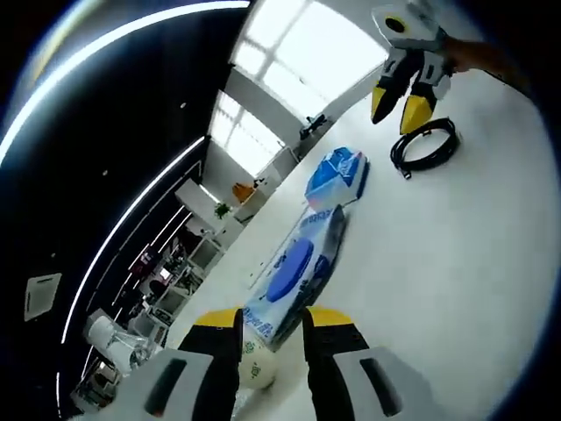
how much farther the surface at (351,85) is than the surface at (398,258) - 5.1 ft
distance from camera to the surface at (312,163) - 2.7 ft
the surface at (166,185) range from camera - 14.2 ft
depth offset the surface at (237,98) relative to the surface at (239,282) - 7.7 ft
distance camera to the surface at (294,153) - 8.4 ft
